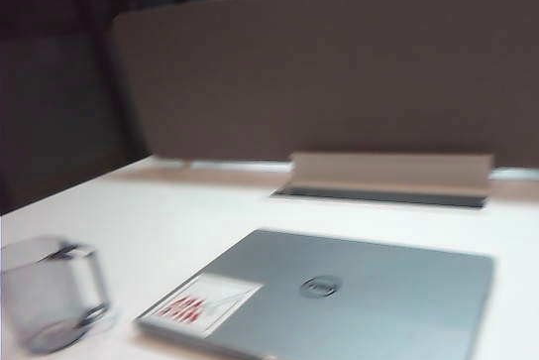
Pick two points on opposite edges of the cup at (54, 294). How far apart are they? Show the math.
True size ≈ 11.9 cm
Edges: (38, 237), (69, 345)
Size in the image = √((69 - 38)² + (345 - 237)²) = 112 px
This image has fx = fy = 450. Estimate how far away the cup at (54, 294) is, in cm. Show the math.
Distance from the camera = focal length × true size / size in the image = 450 × 11.9 / 112 = 47.8 cm
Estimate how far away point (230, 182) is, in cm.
92.9
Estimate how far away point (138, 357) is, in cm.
44.0
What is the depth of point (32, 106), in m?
2.387
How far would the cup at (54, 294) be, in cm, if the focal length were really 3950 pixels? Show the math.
Distance from the camera = focal length × true size / size in the image = 3950 × 11.9 / 112 = 419.7 cm
